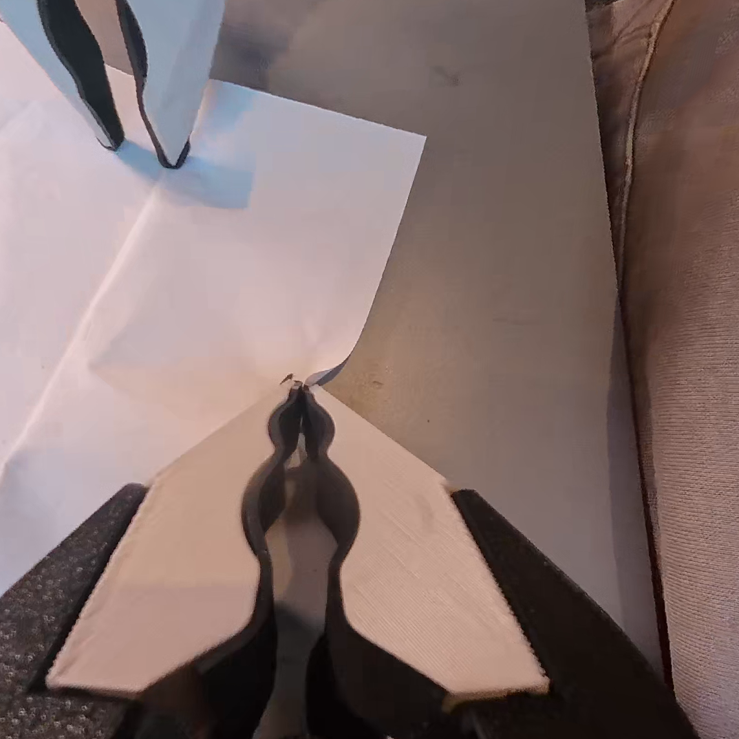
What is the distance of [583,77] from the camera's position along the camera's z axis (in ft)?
0.663

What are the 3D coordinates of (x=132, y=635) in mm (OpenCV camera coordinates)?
(-32, 36, 62)

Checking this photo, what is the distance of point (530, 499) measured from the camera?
0.518ft

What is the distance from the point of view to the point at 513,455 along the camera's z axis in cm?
16.1

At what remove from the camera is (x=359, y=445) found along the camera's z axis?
109 mm

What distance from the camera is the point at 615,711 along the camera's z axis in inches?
2.38

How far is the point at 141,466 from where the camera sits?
13.9 centimetres

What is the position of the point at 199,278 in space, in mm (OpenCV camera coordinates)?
(-53, -26, 158)

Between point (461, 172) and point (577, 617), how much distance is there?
0.147 meters

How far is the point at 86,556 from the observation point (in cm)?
7.3

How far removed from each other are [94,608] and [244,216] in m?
0.129

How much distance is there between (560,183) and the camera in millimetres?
190

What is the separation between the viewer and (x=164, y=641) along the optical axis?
6.2 cm

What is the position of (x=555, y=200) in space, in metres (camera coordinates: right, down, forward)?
(0.057, -0.052, 0.188)
